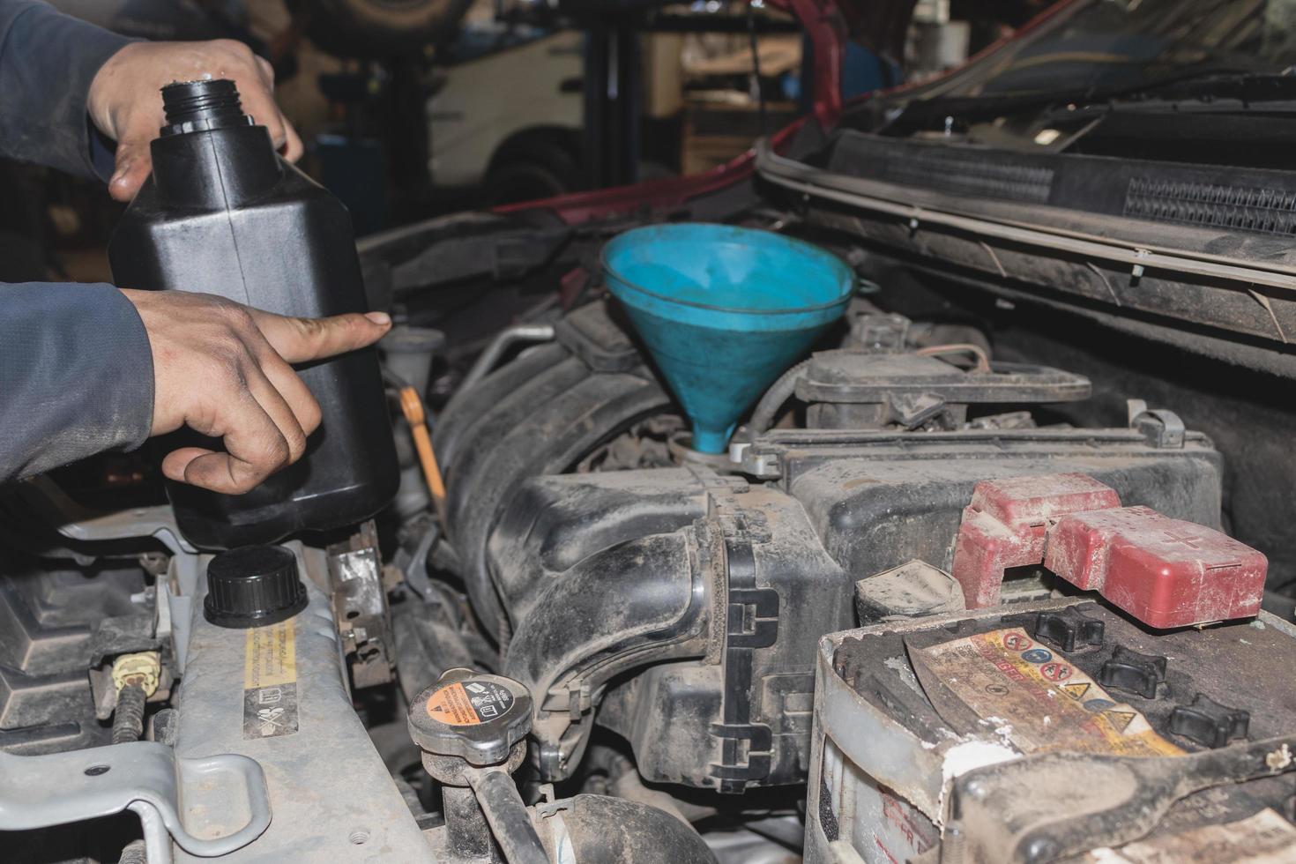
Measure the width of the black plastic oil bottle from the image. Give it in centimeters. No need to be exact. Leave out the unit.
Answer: 13
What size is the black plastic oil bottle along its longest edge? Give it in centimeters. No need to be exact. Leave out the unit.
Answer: 25
